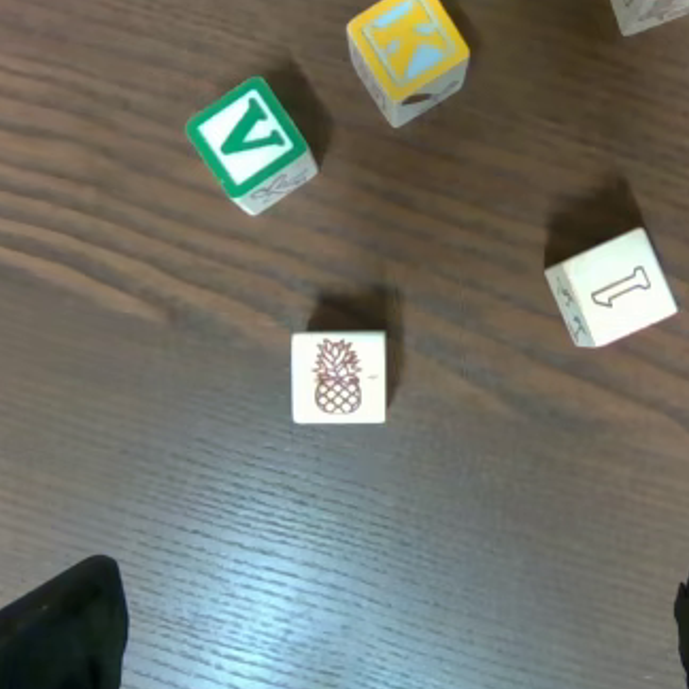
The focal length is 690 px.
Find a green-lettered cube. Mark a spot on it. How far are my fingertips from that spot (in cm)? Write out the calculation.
Where the fingertips would meet: pixel (388, 600), depth: about 9.5 cm
Green-lettered cube: pixel (251, 145), depth: about 22.0 cm
Ahead = object depth - fingertip depth = 22.0 - 9.5 = 12.5 cm
Right of the fingertips: about -4.5 cm
Down from the fingertips: about -10.1 cm
Distance = sqrt(ahead^2 + right^2 + down^2) = sqrt(12.5^2 + (-4.5)^2 + (-10.1)^2) = 16.7 cm
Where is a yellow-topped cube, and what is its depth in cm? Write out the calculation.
Position in the image: (407, 47)
Edges: (364, 80), (454, 24)
Size in pixels = sqrt((454 - 364)^2 + (80 - 24)^2) = 106 px
Actual size: about 3.4 cm
Distance = focal length * actual size / size in pixels = 690 * 3.4 / 106 = 22.1 cm
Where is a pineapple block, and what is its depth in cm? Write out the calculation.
Position in the image: (337, 356)
Edges: (292, 377), (385, 377)
Size in pixels = 385 - 292 = 93 px
Actual size: about 3.0 cm
Distance = focal length * actual size / size in pixels = 690 * 3.0 / 93 = 22.3 cm
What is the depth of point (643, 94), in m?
0.250
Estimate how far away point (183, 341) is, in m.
0.253
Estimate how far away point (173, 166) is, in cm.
25.1
